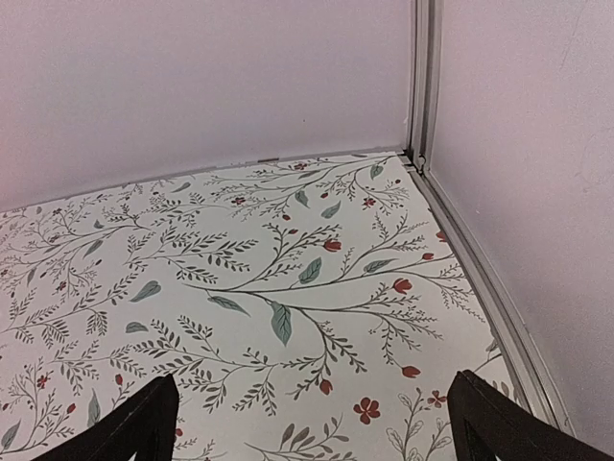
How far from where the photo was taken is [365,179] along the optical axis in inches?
14.76

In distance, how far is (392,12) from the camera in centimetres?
33.5

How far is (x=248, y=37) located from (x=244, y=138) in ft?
0.454

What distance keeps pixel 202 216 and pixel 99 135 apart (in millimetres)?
226

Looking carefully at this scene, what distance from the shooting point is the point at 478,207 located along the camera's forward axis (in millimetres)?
329

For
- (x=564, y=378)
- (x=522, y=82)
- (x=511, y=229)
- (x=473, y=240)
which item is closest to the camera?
(x=564, y=378)

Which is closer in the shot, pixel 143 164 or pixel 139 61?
pixel 139 61

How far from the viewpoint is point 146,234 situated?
329 millimetres

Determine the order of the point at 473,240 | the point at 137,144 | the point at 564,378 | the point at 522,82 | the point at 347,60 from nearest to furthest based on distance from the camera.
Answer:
1. the point at 564,378
2. the point at 522,82
3. the point at 473,240
4. the point at 347,60
5. the point at 137,144

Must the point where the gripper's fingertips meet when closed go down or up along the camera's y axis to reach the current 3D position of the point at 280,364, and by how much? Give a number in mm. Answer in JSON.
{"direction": "down", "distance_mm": 40}

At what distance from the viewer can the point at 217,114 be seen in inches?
15.86

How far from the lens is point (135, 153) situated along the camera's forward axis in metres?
0.419

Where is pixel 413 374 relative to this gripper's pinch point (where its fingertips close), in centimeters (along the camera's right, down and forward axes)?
(6.8, 4.4, 10.3)

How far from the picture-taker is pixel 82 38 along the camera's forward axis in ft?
0.991

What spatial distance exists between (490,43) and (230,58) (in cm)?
29.4

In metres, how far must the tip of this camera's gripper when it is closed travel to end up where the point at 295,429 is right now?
0.108

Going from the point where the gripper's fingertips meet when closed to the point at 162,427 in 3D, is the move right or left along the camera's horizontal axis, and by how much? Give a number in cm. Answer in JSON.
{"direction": "left", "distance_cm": 4.6}

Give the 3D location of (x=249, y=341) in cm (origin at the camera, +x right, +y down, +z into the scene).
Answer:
(-4.3, 8.2, 22.5)

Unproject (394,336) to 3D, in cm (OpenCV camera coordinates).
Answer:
(6.1, 7.7, 21.9)

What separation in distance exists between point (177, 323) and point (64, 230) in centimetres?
25.5

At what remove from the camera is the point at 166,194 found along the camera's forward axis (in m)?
0.387

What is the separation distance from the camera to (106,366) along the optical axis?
208 mm

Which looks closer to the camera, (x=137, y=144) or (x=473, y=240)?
(x=473, y=240)

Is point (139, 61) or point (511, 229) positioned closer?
point (511, 229)

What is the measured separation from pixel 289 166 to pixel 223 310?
21.9cm

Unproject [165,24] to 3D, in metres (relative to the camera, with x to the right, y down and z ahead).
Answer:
(-0.173, -0.246, 0.316)

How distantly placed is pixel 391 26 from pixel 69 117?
459 millimetres
